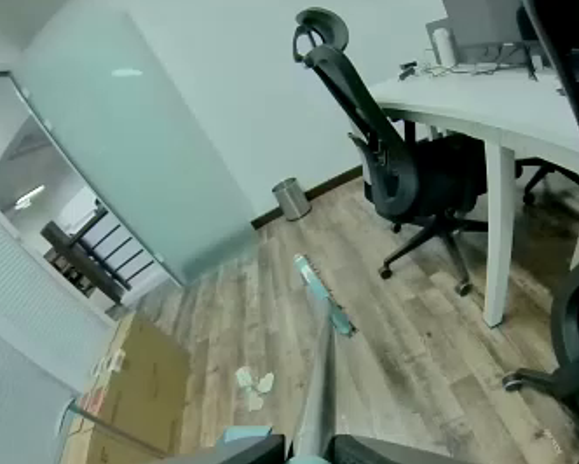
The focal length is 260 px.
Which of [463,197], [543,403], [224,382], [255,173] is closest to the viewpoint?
[543,403]

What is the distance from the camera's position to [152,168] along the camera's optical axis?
6.539ft

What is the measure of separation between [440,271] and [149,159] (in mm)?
2098

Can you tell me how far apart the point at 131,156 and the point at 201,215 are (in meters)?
0.71

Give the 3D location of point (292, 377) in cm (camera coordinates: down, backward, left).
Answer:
(62.0, -100.9, -0.4)

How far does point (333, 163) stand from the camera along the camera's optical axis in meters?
2.34

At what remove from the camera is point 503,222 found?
586 mm

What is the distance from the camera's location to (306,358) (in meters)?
1.06

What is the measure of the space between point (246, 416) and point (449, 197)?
1.19 metres

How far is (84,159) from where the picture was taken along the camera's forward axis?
6.126ft

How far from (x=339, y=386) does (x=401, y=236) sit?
944 mm

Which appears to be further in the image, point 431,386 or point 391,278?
point 391,278

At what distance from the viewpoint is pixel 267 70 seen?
6.530ft

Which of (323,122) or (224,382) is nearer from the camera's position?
(224,382)

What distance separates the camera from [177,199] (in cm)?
210.7

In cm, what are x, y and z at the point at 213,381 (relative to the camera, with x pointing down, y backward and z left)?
(76.2, -121.1, 42.0)

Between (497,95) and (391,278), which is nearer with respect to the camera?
(497,95)

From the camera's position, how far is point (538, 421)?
440 mm

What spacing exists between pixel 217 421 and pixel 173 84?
7.242ft

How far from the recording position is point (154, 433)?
2.900 feet

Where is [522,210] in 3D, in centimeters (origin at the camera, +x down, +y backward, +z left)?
(-20.2, -118.1, -126.6)

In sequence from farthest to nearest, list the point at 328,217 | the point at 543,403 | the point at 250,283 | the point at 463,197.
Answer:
the point at 328,217, the point at 250,283, the point at 463,197, the point at 543,403

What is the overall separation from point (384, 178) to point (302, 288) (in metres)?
0.78
